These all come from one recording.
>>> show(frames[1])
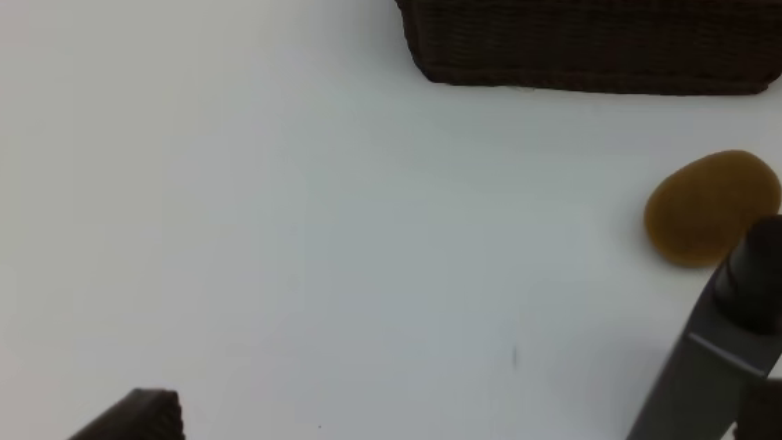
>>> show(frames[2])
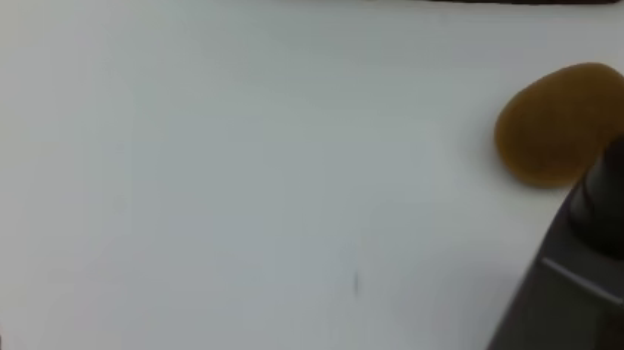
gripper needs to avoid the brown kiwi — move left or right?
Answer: left
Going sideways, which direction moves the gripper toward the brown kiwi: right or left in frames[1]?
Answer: right
